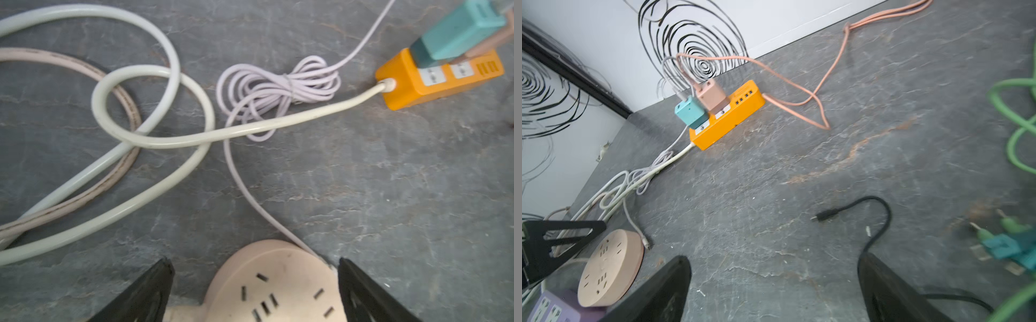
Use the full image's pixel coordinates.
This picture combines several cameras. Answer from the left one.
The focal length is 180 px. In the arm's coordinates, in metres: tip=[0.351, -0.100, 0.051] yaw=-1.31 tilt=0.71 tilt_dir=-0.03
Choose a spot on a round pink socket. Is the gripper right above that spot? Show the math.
Round pink socket: at (277, 286)
Where the gripper would land: (245, 256)
Offset right in the image ≈ 0.020 m
Offset up in the image ≈ -0.017 m
Image right, in the arm's axes = (cos(yaw), sin(yaw)) = (cos(-1.31), sin(-1.31)) = (0.258, -0.966)
Image up, in the arm's axes = (-sin(yaw), cos(yaw)) = (0.966, 0.258)
Move = offset right × image right + offset up × image up = 0.020 × (0.258, -0.966) + (-0.017) × (0.966, 0.258) = (-0.011, -0.024) m
Goal = tip + move = (0.351, -0.100) + (-0.011, -0.024) = (0.340, -0.124) m
Distance to move = √((-0.011)² + (-0.024)²) = 0.026 m
Lined up (within 0.02 m)? 0.026 ≥ 0.02, so no
